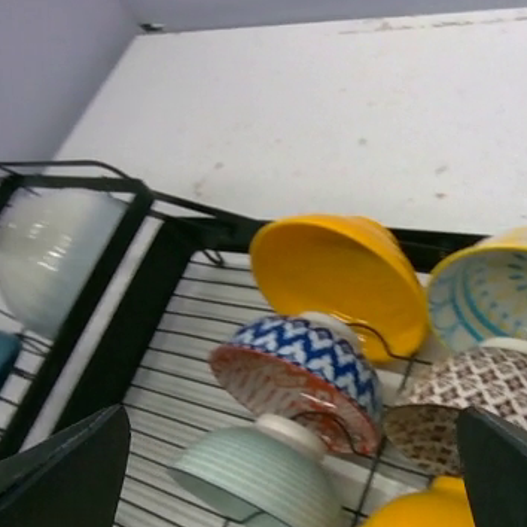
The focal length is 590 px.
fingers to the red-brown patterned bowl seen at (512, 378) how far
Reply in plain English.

Roughly 0.145 m.

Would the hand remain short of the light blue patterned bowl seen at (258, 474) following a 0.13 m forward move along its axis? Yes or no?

No.

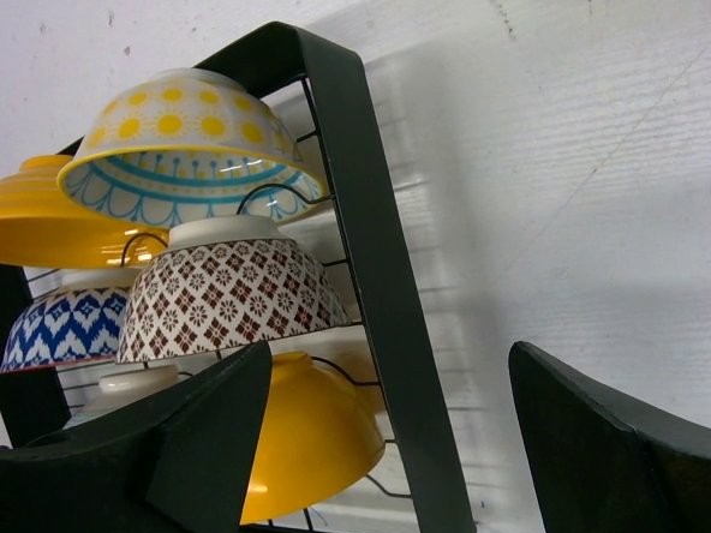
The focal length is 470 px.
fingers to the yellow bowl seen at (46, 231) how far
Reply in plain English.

Roughly 0.288 m.

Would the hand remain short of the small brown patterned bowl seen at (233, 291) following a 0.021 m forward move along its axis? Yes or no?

Yes.

